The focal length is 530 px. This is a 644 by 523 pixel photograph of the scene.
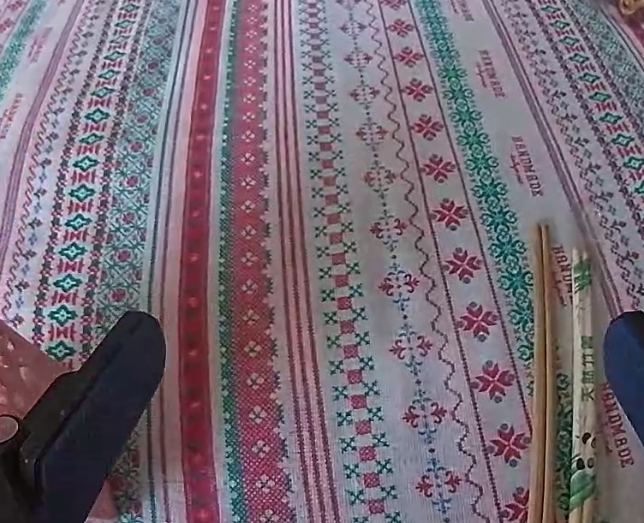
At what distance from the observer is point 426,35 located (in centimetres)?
31.5

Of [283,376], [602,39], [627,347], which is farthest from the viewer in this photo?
[602,39]

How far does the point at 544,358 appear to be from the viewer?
213 millimetres

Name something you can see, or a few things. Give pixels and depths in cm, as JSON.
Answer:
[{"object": "pink perforated plastic utensil basket", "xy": [2, 367], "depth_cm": 15.3}]

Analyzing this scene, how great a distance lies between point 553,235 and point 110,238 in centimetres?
22.5

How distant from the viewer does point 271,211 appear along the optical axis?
0.259 meters

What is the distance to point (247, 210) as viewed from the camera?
0.262m

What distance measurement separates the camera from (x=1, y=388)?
14.7 centimetres

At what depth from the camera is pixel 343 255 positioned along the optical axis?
246 mm

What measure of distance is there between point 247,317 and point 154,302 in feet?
0.150

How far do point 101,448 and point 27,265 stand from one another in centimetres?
20.1

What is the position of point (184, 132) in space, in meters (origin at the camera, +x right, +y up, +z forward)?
(-0.079, 0.070, 0.284)

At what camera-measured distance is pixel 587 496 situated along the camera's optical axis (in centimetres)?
17.9

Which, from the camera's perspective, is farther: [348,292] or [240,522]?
[348,292]

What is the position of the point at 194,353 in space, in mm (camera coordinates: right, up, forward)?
(-57, -42, 228)

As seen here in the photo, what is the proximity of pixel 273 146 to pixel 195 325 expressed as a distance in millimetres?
106

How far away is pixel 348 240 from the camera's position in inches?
9.85

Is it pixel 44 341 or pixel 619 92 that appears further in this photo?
pixel 619 92
